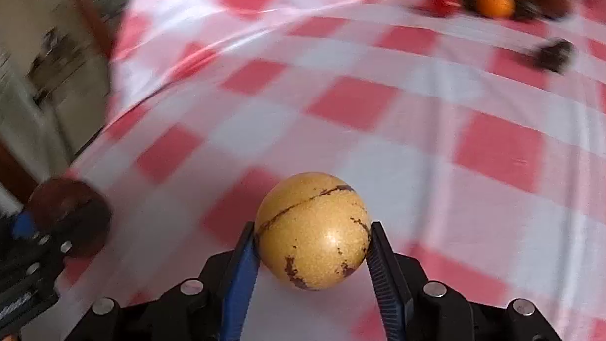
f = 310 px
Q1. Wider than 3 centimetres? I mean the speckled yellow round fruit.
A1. yep

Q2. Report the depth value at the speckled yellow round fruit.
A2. 9.5 centimetres

